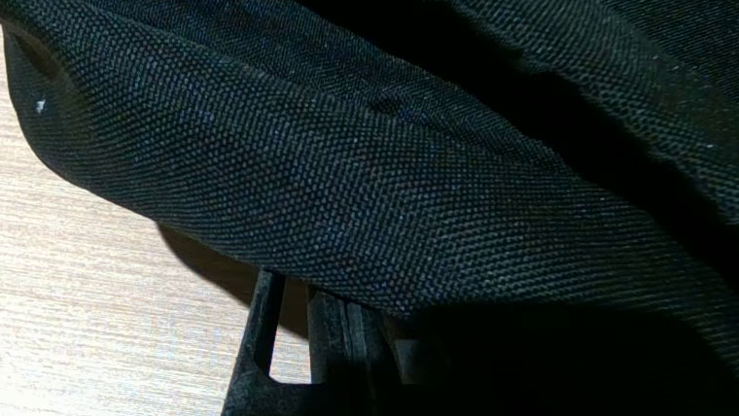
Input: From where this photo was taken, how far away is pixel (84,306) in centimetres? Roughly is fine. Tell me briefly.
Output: Depth: 21 cm.
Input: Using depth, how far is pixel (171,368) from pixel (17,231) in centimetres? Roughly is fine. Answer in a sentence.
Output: It comes to 8 cm.
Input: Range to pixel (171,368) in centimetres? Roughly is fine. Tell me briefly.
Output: 21 cm.
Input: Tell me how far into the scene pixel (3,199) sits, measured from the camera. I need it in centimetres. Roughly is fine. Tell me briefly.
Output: 23 cm or so.
